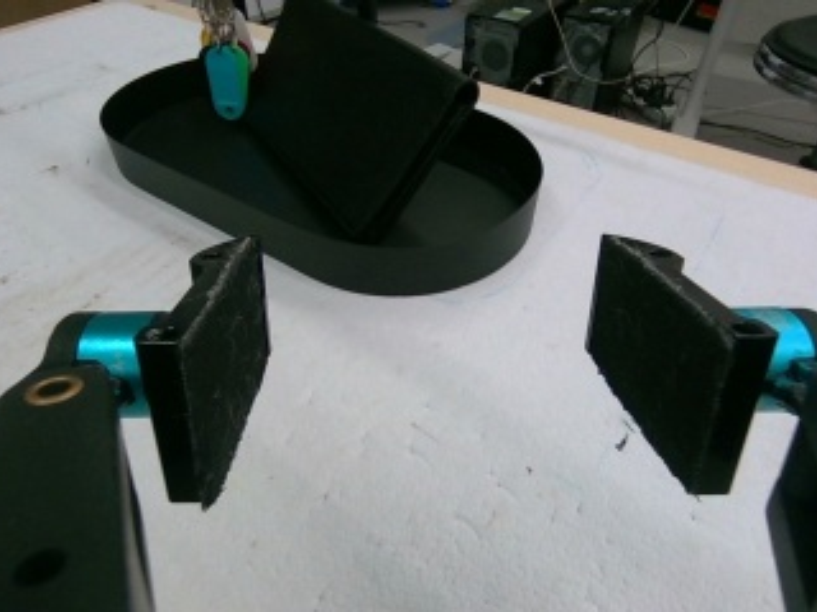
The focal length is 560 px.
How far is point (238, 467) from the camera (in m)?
0.202
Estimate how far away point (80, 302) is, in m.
0.268
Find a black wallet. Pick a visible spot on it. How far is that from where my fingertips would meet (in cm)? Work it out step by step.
Where the fingertips would meet: pixel (429, 337), depth ≈ 11.2 cm
Black wallet: pixel (361, 105), depth ≈ 29.9 cm
Ahead = object depth − fingertip depth = 29.9 − 11.2 = 18.7 cm
Right of the fingertips ≈ -2.2 cm
Down from the fingertips ≈ -11.4 cm
Distance = √(ahead² + right² + down²) = √(18.7² + (-2.2)² + (-11.4)²) = 22.0 cm
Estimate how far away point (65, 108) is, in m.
0.431
